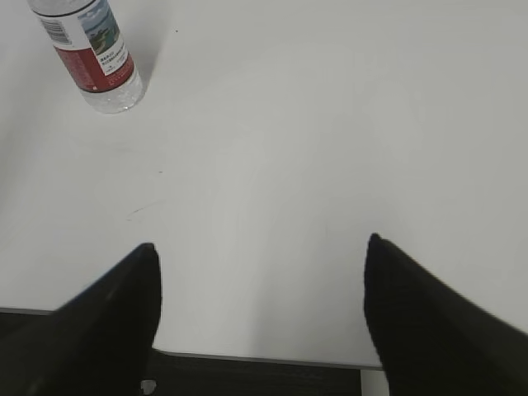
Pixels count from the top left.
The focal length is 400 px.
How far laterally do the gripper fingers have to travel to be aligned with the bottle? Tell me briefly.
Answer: Close to 15.3 centimeters left.
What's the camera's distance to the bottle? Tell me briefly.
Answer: 36.0 centimeters or so.
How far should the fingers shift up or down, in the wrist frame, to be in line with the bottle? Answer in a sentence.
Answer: Shift 4.8 centimeters up to line up.
